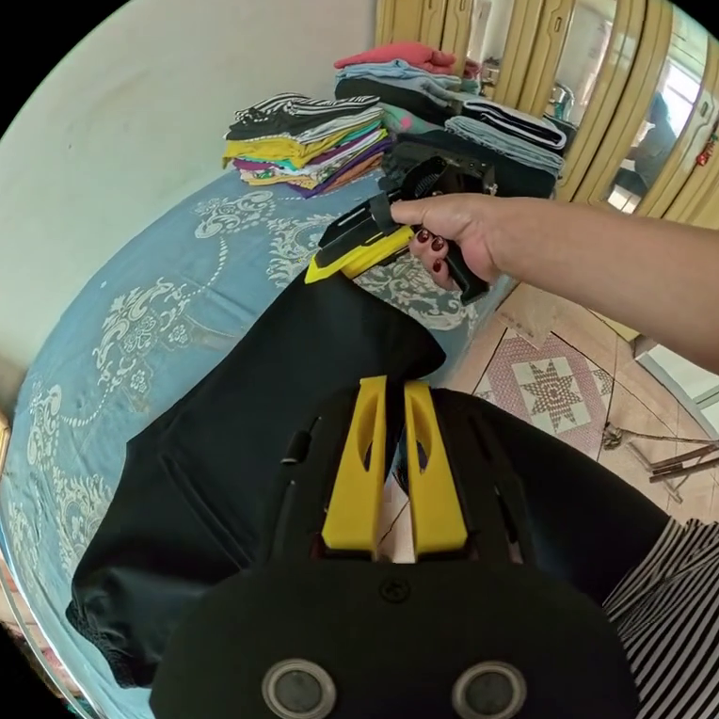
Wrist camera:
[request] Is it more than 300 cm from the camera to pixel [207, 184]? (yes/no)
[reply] No
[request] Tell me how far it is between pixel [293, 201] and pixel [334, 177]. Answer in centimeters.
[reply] 19.5 cm or so.
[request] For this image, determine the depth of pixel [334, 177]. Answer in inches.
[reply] Pixel [334, 177] sits about 38.5 in away.
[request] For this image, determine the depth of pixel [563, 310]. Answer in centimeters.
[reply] Roughly 179.9 cm.
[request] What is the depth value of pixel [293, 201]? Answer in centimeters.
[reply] It's roughly 99.7 cm from the lens.
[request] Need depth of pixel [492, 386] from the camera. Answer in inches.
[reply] Maybe 59.5 in.
